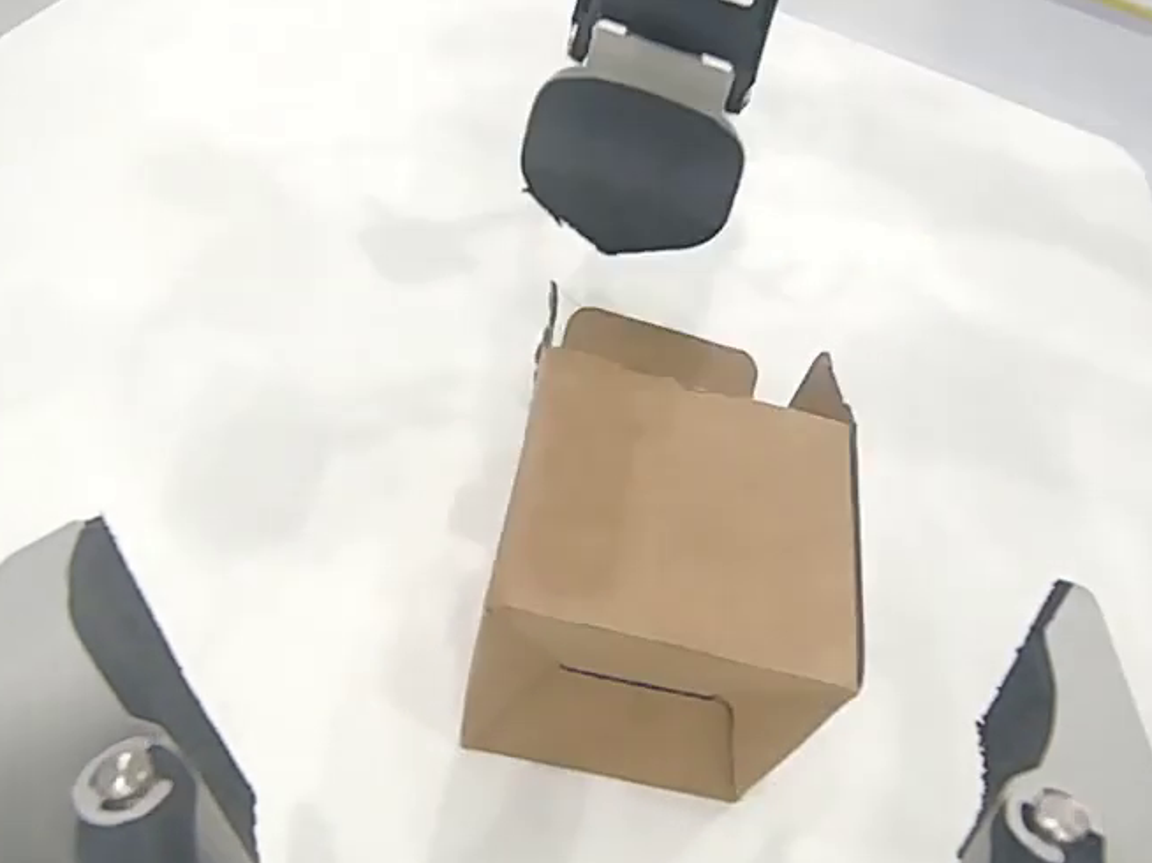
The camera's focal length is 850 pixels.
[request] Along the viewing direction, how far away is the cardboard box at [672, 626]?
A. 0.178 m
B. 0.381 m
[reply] A. 0.178 m
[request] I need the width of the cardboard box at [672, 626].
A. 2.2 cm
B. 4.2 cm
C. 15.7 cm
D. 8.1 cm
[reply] D. 8.1 cm
